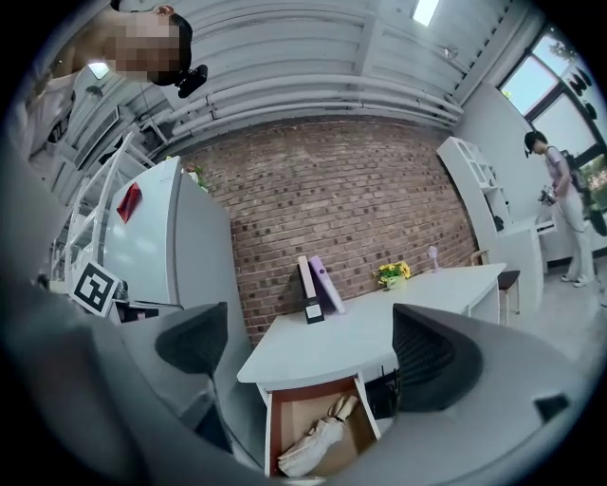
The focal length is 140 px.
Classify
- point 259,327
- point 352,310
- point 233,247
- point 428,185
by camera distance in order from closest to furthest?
1. point 352,310
2. point 259,327
3. point 233,247
4. point 428,185

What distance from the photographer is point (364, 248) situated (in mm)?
1015

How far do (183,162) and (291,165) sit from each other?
125.7 centimetres

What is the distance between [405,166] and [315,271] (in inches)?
56.88

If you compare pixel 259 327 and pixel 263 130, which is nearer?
pixel 259 327

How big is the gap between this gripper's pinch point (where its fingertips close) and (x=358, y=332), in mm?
497

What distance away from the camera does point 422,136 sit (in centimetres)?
139.7

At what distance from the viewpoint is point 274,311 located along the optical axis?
89.7 centimetres

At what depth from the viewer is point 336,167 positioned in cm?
118.0

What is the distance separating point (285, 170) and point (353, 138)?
0.83 meters

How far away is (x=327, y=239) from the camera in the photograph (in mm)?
1024

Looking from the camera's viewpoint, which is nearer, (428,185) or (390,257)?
(390,257)

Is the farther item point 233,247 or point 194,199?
point 233,247

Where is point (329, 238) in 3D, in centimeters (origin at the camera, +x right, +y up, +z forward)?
(18.1, -1.2, 102.7)

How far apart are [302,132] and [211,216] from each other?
1.23 meters

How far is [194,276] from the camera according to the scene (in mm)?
485

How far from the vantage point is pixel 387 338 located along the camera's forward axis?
1.163 ft

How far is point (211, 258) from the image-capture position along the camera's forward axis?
2.091 ft

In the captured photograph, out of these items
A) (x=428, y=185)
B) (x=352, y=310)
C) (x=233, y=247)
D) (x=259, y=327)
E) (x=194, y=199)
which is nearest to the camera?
(x=194, y=199)

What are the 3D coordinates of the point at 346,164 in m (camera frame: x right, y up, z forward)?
(0.382, 0.656, 1.192)

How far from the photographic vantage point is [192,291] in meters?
0.44

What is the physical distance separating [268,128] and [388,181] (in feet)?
4.40

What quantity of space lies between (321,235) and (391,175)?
3.037 feet

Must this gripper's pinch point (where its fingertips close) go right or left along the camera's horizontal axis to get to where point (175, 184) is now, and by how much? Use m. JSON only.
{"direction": "left", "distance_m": 0.504}

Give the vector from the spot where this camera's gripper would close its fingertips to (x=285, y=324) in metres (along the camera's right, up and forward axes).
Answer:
(-0.094, -0.420, 0.597)

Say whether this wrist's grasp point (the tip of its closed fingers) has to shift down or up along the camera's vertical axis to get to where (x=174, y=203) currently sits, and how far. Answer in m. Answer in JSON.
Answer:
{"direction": "up", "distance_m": 0.179}

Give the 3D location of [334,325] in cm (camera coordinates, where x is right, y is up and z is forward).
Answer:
(13.2, -39.1, 57.0)
